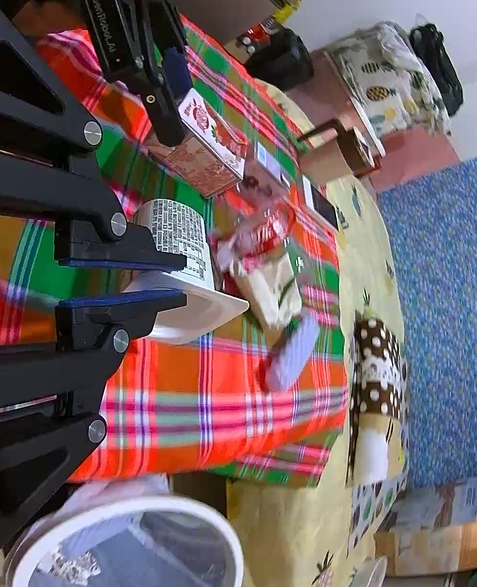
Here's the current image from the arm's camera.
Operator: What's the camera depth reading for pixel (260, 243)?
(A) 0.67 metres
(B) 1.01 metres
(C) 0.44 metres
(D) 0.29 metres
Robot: D
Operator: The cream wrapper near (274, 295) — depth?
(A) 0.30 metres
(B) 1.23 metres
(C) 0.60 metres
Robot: A
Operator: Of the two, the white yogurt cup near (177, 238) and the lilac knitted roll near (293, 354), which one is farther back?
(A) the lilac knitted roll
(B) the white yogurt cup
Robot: A
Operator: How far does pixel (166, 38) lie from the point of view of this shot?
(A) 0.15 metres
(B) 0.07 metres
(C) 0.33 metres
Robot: A
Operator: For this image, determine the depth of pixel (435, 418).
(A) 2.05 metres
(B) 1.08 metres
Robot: B
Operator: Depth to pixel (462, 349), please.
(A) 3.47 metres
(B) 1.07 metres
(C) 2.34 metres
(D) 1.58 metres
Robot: B
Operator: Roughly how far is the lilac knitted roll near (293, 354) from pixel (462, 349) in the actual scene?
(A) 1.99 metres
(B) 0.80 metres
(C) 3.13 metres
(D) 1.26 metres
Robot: D
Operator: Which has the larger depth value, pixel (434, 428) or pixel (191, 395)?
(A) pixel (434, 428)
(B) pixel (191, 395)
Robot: A
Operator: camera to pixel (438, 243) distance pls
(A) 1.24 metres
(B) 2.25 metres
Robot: A
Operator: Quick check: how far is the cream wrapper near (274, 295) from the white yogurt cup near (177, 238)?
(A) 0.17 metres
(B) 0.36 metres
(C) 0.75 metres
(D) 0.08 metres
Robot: A
